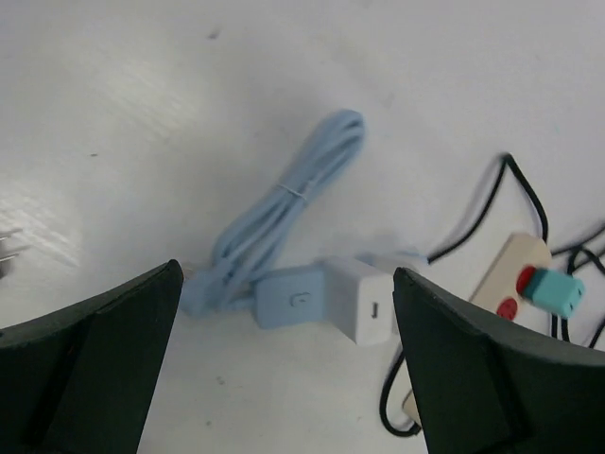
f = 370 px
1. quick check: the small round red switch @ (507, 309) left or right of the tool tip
Right.
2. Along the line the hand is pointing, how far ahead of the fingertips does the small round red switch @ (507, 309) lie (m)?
0.114 m.
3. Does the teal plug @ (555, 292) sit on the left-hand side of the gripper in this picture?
No.
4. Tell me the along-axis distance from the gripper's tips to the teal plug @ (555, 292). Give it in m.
0.115 m.
